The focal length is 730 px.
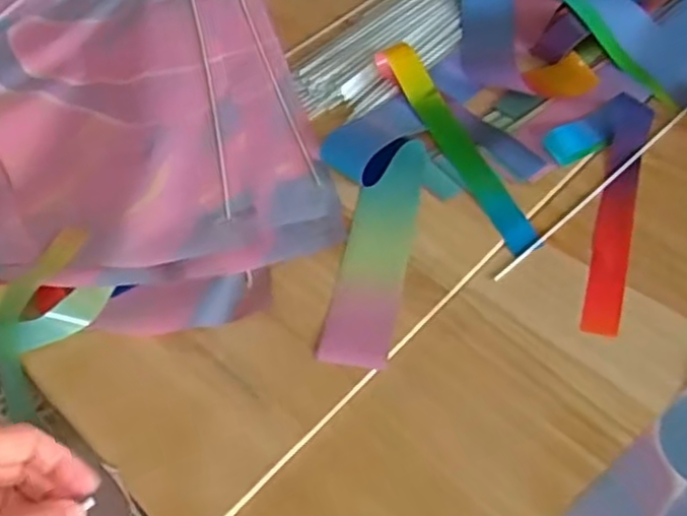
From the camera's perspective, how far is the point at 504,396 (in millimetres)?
389

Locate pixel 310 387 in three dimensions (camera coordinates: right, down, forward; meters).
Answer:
(-0.018, 0.071, 0.398)

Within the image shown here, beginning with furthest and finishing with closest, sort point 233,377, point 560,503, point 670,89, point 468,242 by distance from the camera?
point 670,89
point 468,242
point 233,377
point 560,503

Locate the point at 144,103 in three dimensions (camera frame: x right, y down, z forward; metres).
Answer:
(-0.141, -0.109, 0.513)

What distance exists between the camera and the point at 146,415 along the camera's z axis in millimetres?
391

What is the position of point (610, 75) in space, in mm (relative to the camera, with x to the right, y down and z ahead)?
(186, -127, 507)

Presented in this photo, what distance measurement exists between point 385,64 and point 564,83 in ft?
0.415

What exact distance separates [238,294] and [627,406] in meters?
0.225

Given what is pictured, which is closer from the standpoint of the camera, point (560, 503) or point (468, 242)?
point (560, 503)

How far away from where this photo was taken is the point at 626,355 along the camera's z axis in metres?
0.394

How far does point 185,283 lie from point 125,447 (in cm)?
10.1

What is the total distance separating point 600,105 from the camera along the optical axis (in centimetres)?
49.0

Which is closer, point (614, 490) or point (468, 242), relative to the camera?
point (614, 490)

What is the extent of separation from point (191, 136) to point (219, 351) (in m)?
0.164

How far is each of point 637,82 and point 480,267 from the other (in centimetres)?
19.0

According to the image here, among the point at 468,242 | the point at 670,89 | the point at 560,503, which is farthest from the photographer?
the point at 670,89

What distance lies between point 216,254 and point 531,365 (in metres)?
0.195

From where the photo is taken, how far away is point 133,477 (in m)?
0.371

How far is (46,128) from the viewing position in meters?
0.525

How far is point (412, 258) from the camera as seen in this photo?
43.7 cm

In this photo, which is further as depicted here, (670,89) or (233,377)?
(670,89)

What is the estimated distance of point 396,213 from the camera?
45.9 cm

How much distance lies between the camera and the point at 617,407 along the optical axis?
378mm
